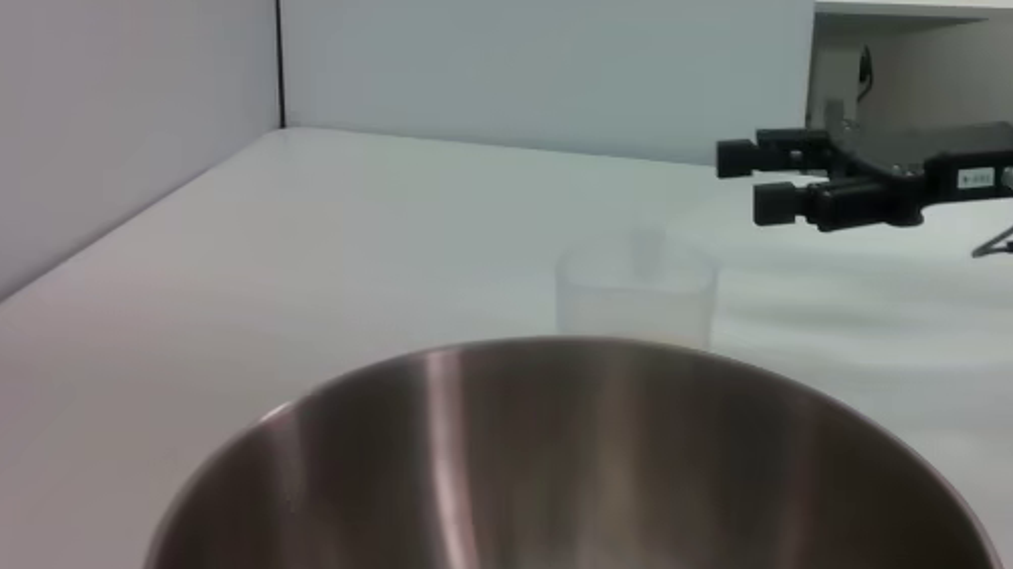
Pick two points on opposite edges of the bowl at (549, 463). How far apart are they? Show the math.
True size ~ 19.6 cm
Edge pixels: (208, 463), (925, 463)
Size in the image = 925 - 208 = 717 px
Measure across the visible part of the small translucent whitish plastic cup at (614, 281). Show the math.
True size ~ 6.7 cm
Edge pixels: (558, 275), (715, 292)
Size in the image = sqrt((715 - 558)**2 + (292 - 275)**2) = 158 px
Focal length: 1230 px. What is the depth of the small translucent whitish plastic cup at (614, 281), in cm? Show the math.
Distance = focal length * true size / size in the image = 1230 * 6.7 / 158 = 52.2 cm
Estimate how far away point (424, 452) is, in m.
0.394
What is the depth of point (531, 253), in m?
0.731
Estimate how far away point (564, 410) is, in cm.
41.1
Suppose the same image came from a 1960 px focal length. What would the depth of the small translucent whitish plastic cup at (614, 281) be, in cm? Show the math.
Distance = focal length * true size / size in the image = 1960 * 6.7 / 158 = 83.1 cm
